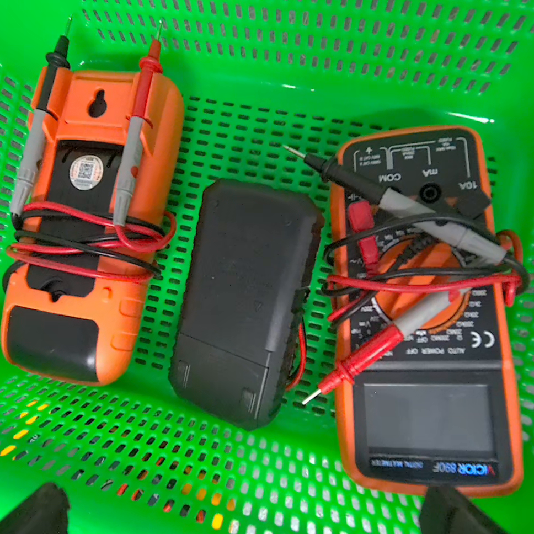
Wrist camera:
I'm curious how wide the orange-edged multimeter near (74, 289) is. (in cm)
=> 7.7 centimeters
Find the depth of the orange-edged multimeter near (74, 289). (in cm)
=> 19.7 centimeters
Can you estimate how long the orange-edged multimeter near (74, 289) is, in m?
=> 0.164 meters
